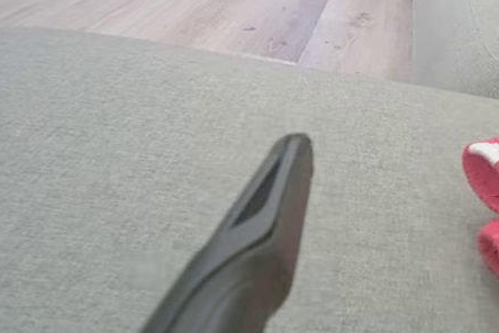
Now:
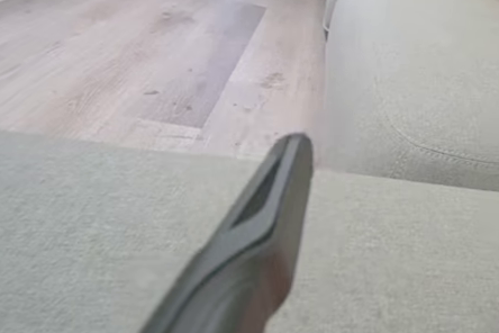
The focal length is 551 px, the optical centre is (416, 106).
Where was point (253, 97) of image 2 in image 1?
[343, 35]
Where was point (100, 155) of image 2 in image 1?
[235, 61]
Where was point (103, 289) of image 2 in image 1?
[259, 164]
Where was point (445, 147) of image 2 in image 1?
out of view
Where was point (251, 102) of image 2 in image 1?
[341, 40]
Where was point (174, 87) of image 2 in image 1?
[270, 23]
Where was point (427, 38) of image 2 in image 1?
out of view
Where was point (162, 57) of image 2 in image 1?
out of view
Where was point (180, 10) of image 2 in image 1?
out of view
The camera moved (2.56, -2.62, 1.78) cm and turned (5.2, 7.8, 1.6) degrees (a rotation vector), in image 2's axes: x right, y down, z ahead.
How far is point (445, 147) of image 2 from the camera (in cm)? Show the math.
In image 1: out of view, so can't triangulate
Depth by eye ≈ 60.5 cm
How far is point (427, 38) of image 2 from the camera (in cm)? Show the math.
In image 1: out of view, so can't triangulate
Depth by eye ≈ 92.4 cm
